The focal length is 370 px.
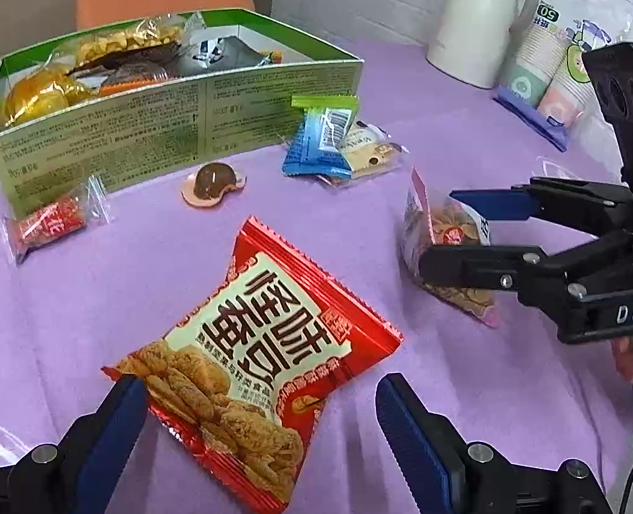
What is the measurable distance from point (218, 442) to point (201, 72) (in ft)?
0.88

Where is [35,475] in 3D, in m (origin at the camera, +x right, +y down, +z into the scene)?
(-0.057, 0.045, 0.050)

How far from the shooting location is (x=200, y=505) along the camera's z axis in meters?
0.11

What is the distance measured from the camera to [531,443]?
0.16 meters

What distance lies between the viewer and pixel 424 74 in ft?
1.66

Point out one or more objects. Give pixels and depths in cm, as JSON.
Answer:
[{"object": "small red candy", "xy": [50, 226], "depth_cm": 16.8}, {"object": "white kettle", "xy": [483, 15], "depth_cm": 45.0}, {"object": "red snack bag", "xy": [278, 340], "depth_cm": 13.0}, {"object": "pink bag", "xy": [423, 220], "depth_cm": 18.5}, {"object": "chocolate cup", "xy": [212, 184], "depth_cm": 22.0}, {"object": "blue-green packet", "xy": [321, 136], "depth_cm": 24.0}]

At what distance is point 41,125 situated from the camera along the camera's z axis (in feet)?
0.49

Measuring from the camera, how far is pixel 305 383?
0.13m

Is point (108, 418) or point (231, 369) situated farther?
point (231, 369)

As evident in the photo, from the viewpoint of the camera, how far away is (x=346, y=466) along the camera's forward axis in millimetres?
138

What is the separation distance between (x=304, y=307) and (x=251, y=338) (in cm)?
2.2

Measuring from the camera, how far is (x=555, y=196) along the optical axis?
17.8 cm

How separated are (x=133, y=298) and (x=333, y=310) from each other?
0.10 meters

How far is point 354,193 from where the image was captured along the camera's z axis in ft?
0.85

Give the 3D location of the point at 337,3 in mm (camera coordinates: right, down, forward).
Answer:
(77, -646, 787)

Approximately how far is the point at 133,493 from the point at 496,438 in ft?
0.56

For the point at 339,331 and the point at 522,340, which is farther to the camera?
the point at 522,340

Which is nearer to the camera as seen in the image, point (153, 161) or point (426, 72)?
point (153, 161)
